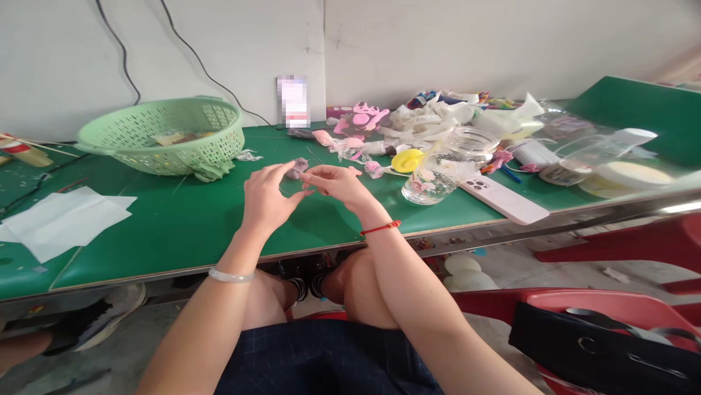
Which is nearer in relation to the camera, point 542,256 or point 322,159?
point 322,159

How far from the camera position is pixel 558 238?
51.93 inches

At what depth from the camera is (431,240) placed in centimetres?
115.2

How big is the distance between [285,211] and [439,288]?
9.23 inches

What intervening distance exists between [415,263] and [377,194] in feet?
0.653

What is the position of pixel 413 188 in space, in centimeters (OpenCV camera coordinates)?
(11.2, -2.2, 35.1)

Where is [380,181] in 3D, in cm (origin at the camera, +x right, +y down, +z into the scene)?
(6.4, -4.6, 42.4)

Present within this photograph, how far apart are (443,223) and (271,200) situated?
307 millimetres

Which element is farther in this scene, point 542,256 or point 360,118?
point 542,256

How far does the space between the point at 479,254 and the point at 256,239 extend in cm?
126.8

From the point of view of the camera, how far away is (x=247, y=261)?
21.5 cm

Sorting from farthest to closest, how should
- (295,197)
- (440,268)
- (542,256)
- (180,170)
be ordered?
(542,256) → (440,268) → (180,170) → (295,197)

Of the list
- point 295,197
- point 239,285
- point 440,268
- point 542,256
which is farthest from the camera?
point 542,256

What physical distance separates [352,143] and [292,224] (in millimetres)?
342

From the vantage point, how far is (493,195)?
41.1 centimetres

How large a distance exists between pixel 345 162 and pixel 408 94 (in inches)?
20.76

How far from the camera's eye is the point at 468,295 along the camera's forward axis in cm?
51.6

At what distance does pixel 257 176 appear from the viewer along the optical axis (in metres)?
0.246

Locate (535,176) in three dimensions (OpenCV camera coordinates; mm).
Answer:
(426, -63, 496)

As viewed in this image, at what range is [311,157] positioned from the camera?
45.8 centimetres

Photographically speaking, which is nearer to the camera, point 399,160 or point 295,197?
point 295,197

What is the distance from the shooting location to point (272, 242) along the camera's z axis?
289mm

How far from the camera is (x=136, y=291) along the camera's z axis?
52.1cm
